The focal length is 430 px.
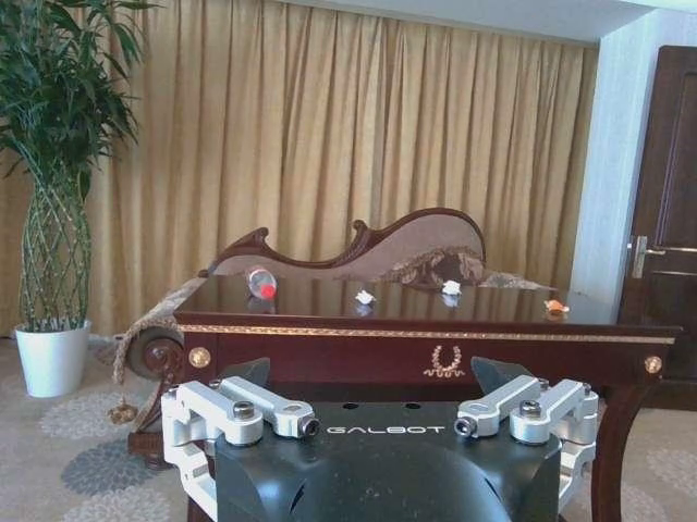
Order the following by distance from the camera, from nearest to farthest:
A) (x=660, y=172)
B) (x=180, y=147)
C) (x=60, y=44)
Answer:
1. (x=60, y=44)
2. (x=660, y=172)
3. (x=180, y=147)

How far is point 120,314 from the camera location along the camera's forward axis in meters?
2.856

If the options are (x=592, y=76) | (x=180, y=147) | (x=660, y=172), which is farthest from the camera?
(x=592, y=76)

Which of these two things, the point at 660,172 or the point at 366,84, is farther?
the point at 366,84

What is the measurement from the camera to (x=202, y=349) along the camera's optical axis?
887mm

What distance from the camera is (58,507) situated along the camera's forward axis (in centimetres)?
142.4

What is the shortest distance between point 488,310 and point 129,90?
8.646 ft

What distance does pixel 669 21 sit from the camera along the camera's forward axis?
2372 millimetres

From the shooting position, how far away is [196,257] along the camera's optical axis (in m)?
2.920

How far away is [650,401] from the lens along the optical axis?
8.043 feet

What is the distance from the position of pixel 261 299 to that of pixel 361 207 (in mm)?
2058

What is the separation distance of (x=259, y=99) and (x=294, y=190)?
0.640 meters

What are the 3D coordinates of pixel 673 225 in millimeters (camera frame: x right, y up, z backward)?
(1796, 229, -2365)

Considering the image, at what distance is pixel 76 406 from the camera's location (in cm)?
206.9

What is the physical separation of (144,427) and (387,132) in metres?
2.355

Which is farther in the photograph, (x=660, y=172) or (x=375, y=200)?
(x=375, y=200)

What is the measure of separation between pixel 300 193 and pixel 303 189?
0.106 feet

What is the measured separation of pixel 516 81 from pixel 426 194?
1.068 m

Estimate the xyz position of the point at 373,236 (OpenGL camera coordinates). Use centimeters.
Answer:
(13.4, 18.0, -256.5)

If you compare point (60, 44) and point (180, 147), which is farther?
point (180, 147)

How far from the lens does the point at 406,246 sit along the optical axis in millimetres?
2519

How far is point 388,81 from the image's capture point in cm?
298.8

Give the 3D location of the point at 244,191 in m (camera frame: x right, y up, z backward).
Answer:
(-0.718, 0.508, -2.908)
